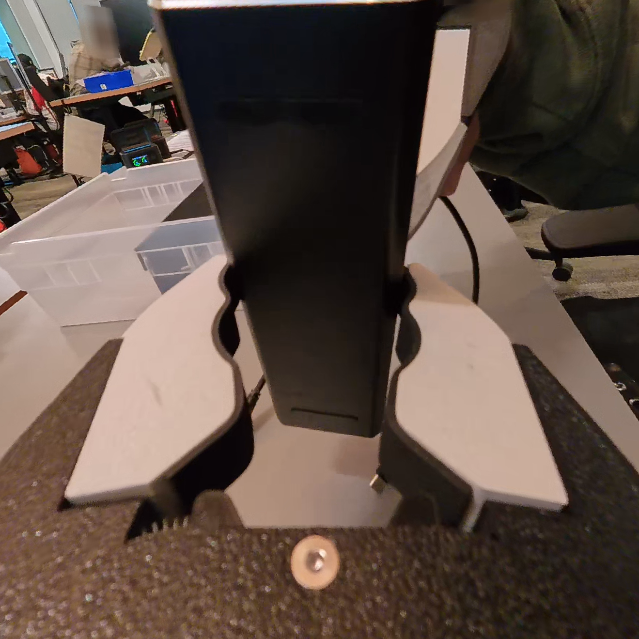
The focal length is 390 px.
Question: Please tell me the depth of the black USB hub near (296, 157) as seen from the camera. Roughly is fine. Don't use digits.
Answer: Eight centimetres.

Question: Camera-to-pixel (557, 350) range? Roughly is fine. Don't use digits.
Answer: Twenty-seven centimetres.

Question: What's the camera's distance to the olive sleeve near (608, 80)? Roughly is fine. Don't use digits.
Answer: Twenty-two centimetres.

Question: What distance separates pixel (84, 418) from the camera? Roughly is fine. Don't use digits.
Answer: Seven centimetres.

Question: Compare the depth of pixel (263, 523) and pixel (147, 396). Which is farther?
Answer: Pixel (263, 523).

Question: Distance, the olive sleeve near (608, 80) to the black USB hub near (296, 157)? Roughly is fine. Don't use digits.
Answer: Twenty-four centimetres.

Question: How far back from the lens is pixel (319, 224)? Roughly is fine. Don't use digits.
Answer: Nine centimetres.

